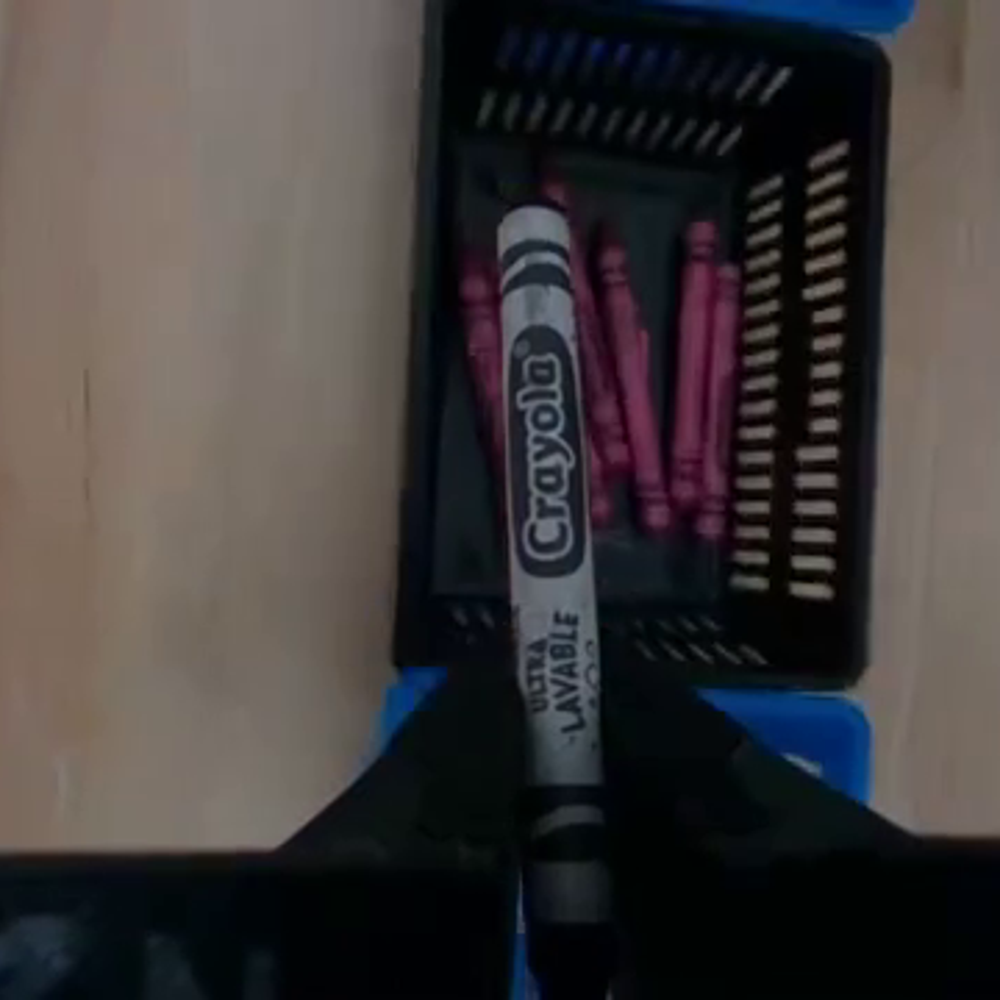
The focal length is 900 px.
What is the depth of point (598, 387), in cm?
25.0
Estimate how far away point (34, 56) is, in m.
0.228
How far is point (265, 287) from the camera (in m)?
0.240
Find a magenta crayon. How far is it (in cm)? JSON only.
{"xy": [726, 304], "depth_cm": 25.6}
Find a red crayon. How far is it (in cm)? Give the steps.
Location: (620, 306)
Endpoints: (610, 233), (660, 532)
Apparent size = sqrt((660 - 610)**2 + (532 - 233)**2) = 303 px
Real size ~ 8.5 cm
Depth = focal length * real size / apparent size = 900 * 8.5 / 303 = 25.2 cm
